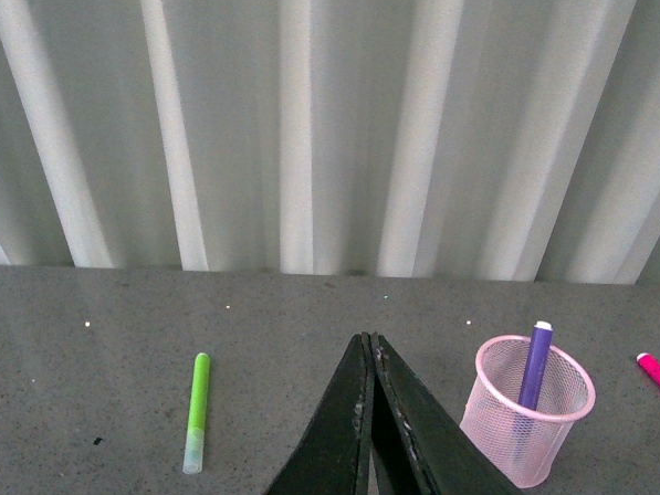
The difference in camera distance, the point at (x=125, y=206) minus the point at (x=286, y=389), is 0.167 m.
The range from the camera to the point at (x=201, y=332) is 0.523 m.
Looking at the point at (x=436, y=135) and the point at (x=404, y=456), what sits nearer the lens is the point at (x=404, y=456).
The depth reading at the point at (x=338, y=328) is 0.544 m.
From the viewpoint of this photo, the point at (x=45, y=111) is 0.506 m away.
